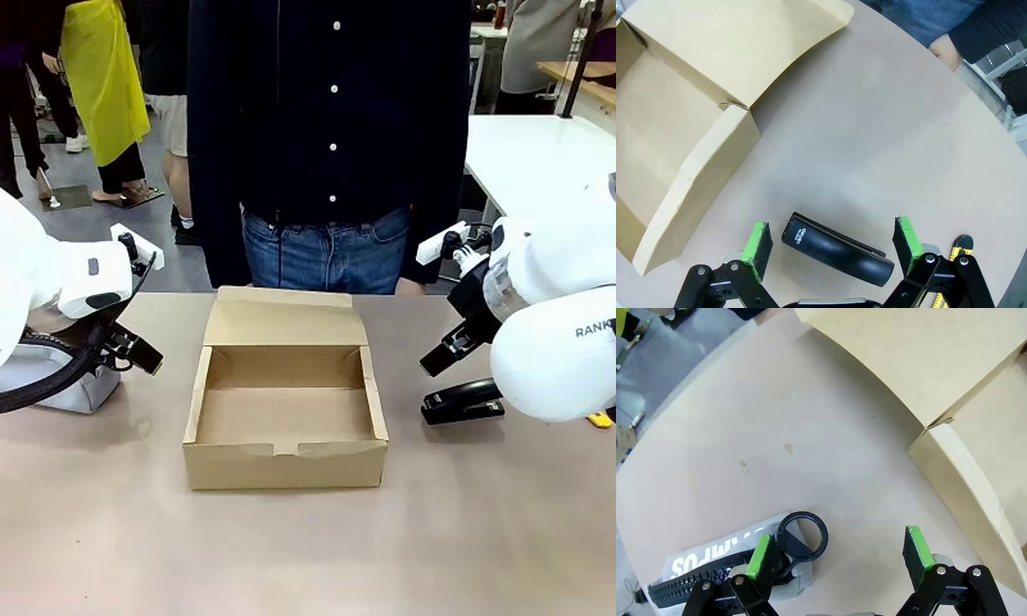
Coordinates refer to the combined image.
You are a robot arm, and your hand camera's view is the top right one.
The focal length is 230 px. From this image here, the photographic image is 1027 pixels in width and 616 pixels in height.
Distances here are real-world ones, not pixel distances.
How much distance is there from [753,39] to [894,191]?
0.751ft

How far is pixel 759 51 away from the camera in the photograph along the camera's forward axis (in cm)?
19.2

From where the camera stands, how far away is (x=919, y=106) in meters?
0.289

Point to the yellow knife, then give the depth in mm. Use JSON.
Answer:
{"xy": [962, 242], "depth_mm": 263}

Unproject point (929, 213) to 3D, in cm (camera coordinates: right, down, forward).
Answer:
(13.8, 6.9, 26.9)

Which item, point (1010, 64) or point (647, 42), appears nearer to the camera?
point (647, 42)

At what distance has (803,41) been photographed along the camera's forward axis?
211mm

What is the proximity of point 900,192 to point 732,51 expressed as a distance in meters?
0.239

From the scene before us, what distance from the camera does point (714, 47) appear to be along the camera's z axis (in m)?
0.184

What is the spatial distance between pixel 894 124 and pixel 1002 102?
1.865 m

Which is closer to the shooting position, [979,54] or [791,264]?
[791,264]

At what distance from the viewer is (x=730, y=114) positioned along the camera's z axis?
0.173 metres

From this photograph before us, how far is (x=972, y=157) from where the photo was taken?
0.948ft

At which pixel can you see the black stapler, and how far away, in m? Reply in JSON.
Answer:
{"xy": [838, 254], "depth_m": 0.207}

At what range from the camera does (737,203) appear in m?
0.244

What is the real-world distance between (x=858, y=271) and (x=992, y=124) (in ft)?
1.024

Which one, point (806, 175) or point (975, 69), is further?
point (975, 69)

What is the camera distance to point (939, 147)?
28.4cm

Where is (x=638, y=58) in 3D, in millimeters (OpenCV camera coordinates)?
(-276, -152, 249)
